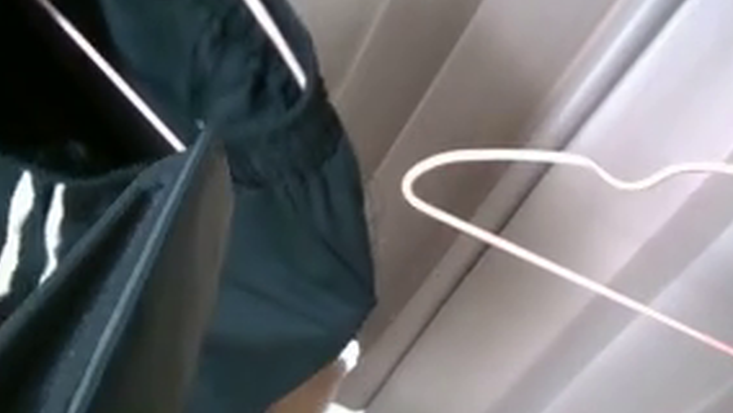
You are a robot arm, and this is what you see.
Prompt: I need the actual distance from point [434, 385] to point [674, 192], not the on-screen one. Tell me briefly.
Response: 598 millimeters or so.

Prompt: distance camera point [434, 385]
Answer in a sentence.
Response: The camera is 1272 millimeters from point [434, 385].

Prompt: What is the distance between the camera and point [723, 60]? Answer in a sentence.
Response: It's about 703 millimeters away.

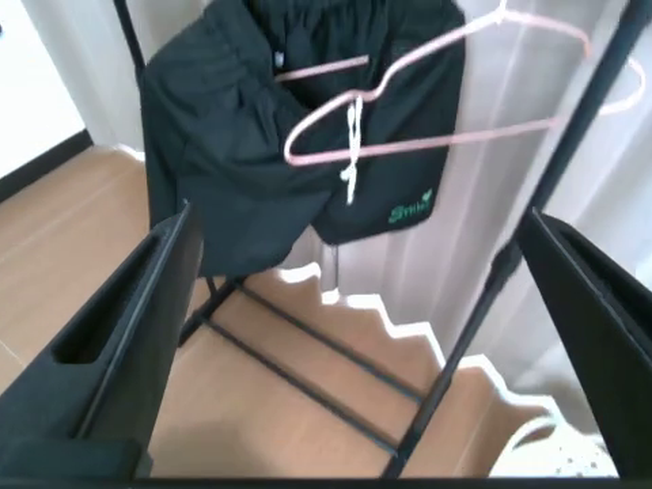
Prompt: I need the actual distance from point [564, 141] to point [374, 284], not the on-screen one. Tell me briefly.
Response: 1052 millimeters or so.

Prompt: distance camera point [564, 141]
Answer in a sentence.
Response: The camera is 436 millimeters from point [564, 141].

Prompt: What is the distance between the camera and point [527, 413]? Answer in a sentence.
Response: It's about 1236 millimeters away.

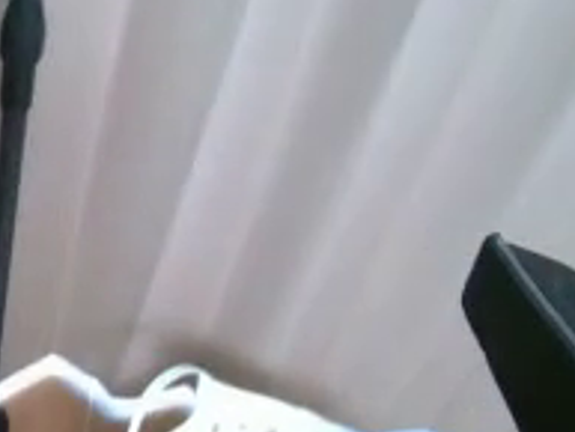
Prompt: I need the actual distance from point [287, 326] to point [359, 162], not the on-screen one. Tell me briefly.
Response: 301 millimeters or so.

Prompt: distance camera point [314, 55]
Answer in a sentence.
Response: The camera is 1064 millimeters from point [314, 55].

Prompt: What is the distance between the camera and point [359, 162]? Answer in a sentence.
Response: It's about 1158 millimeters away.

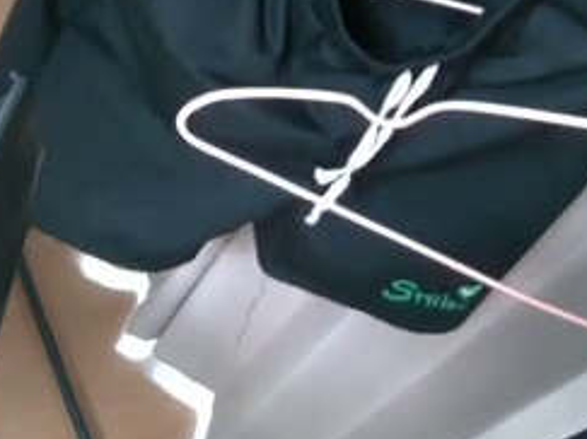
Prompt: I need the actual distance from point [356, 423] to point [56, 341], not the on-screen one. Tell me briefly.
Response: 543 millimeters or so.

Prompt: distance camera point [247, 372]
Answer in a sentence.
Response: The camera is 1326 millimeters from point [247, 372].

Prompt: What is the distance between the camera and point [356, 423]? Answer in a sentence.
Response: It's about 1119 millimeters away.

